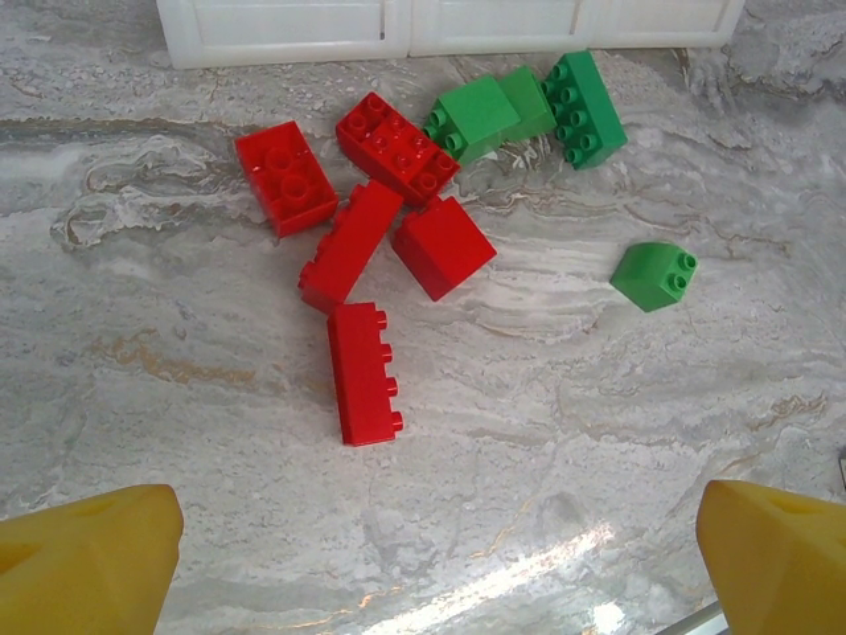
(1) After mirroring the image top-to-bottom, is the green brick located at <653, 274> on the left or right side?
Solution: right
(2) If a robot mixed up left and right and fetched what it thought was the left one of the red block located at <298, 199> and the green brick located at <653, 274> in this image, which would it bring, the green brick located at <653, 274> or the red block located at <298, 199>?
Solution: the green brick
